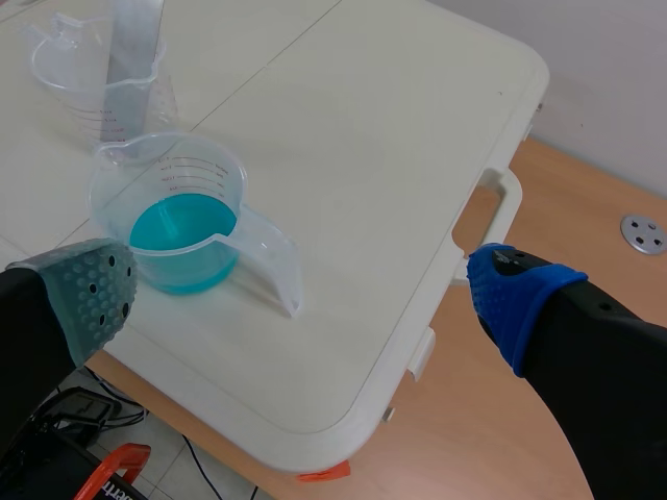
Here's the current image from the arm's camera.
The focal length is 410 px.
[request] Measure the straight-line distance from the spot at (366, 483) to the spot at (391, 394). In mm, please.
[reply] 216 millimeters
[request] What's the z-distance of the spot at (438, 60) from the camera? In mm, please.
[reply] 482 millimeters
[request] Could you check which is nearer to the camera, the spot at (579, 268) or the spot at (391, 394)?
[reply] the spot at (391, 394)
[request] In this image, which is closer: the spot at (44, 94) or the spot at (366, 483)?
[reply] the spot at (44, 94)
[request] The spot at (125, 77) closer than the spot at (542, 375)?
[reply] no
